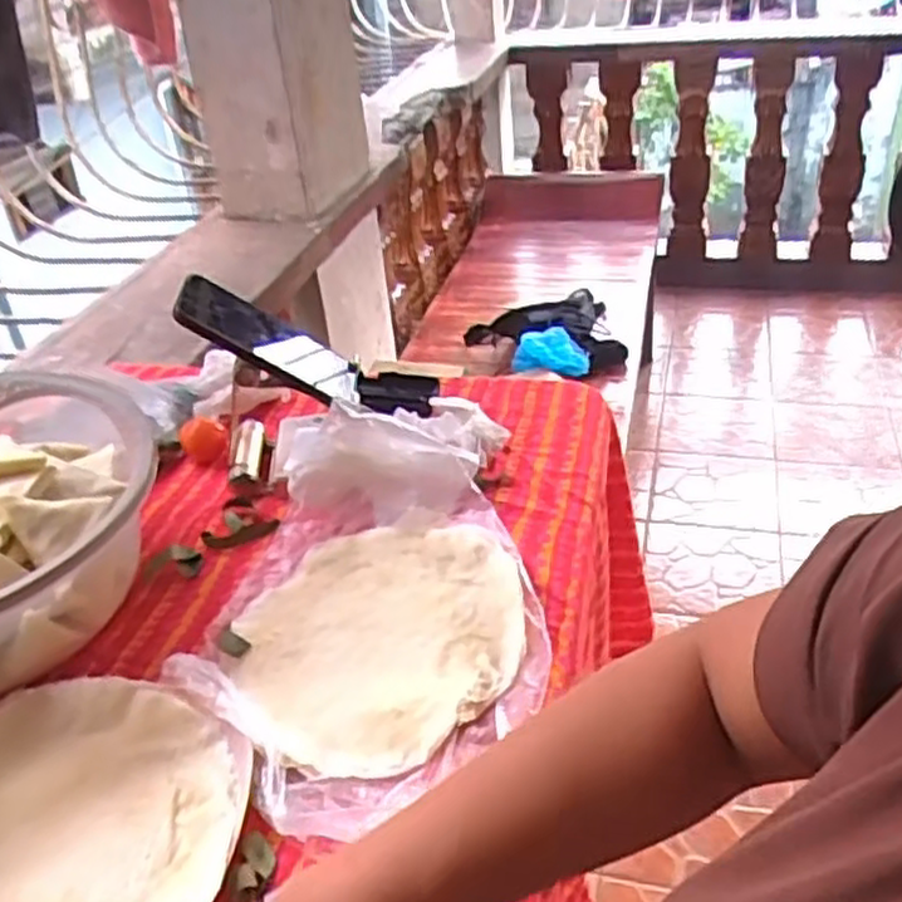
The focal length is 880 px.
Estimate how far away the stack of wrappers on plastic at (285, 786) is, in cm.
61.7
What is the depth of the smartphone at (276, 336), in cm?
73.4
